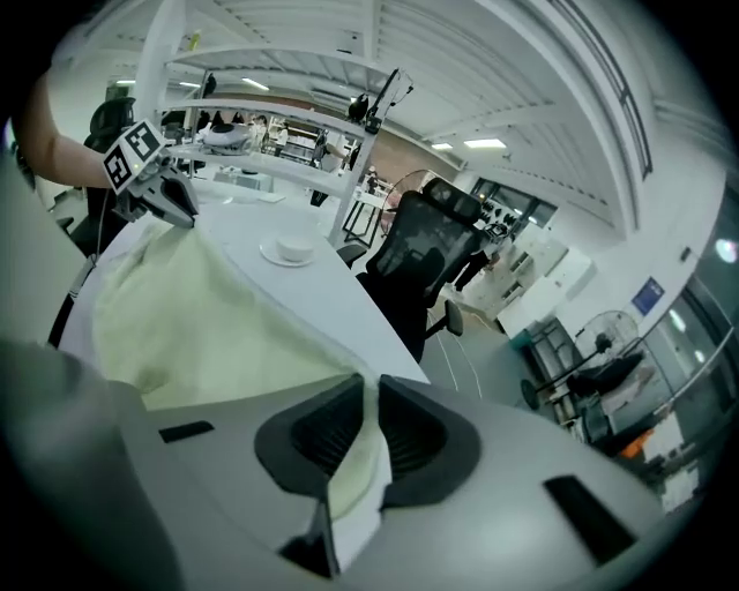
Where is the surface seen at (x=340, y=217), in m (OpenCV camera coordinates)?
(-0.223, -0.529, 1.165)

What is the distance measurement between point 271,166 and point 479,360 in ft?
8.386

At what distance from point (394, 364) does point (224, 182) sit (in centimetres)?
247.1

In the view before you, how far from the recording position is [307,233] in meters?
0.534

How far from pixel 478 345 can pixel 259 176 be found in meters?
3.486

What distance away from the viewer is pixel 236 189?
4.390 feet

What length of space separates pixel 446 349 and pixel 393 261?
1.095 meters

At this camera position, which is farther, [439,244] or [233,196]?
[233,196]

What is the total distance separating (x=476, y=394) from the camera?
1269 millimetres

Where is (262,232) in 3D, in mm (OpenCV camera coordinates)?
(-319, -175, 446)

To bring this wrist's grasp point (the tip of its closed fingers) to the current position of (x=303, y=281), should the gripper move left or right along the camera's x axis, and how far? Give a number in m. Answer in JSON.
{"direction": "left", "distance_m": 0.147}

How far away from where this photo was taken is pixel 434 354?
1.459m

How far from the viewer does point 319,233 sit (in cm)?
56.2

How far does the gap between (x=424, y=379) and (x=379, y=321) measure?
15.3 centimetres

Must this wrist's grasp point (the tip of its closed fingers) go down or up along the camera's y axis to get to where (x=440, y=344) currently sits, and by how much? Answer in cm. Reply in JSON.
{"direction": "down", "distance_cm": 45.8}

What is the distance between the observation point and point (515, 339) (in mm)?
2056

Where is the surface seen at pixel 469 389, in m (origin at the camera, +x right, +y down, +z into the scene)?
(0.856, 0.855, 1.288)

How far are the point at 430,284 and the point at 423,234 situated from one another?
29.0 centimetres

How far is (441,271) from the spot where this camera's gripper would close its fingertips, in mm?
955

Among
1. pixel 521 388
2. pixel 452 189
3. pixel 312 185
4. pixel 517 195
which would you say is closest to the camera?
pixel 452 189

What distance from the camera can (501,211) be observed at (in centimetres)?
356.5

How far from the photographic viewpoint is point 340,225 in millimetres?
1213

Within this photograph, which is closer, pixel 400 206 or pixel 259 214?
pixel 259 214

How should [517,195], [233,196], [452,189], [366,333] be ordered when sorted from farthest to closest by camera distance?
[517,195] → [233,196] → [452,189] → [366,333]

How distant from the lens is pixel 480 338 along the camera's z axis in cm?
193.9

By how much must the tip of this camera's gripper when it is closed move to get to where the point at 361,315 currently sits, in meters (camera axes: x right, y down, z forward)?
(-0.014, -0.002, 0.266)
